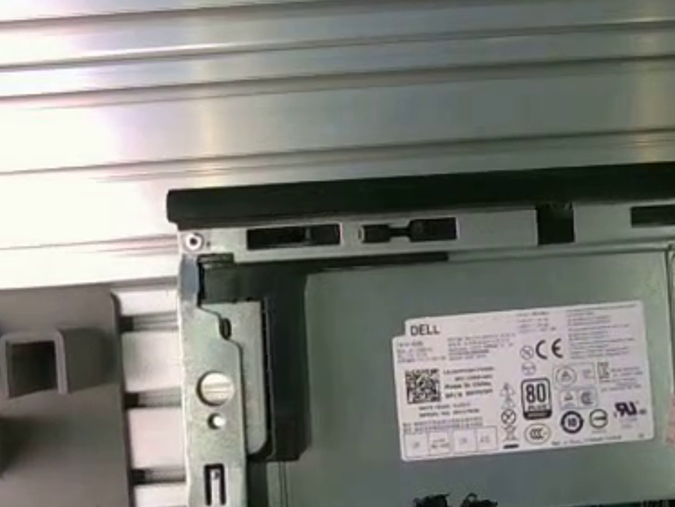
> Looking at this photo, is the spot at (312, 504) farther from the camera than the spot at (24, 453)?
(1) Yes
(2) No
(2) No
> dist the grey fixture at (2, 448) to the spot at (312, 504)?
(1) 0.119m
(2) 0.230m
(2) 0.230m
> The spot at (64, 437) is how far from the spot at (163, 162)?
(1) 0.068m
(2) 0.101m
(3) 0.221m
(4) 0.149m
(4) 0.149m
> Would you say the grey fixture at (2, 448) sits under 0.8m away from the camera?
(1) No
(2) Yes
(2) Yes
